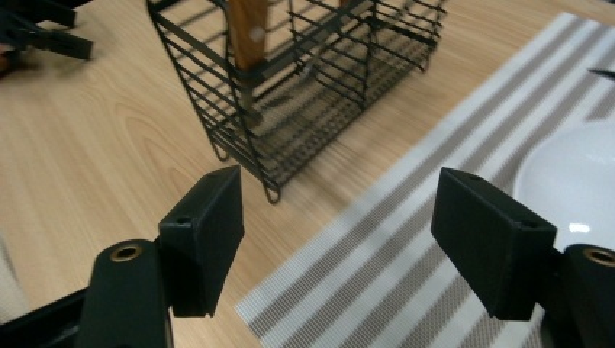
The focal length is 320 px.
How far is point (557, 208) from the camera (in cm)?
21.3
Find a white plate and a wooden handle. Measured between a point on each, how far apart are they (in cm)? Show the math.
White plate: at (564, 180), depth ≈ 22.4 cm
Wooden handle: at (242, 18), depth ≈ 10.9 cm
Difference across the image ≈ 21.5 cm
Depth difference = 22.4 − 10.9 = 11.5 cm
Total distance = √(difference across the image² + depth difference²) = √(21.5² + 11.5²) = 24.4 cm
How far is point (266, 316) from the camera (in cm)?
19.3
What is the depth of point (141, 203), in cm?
25.0
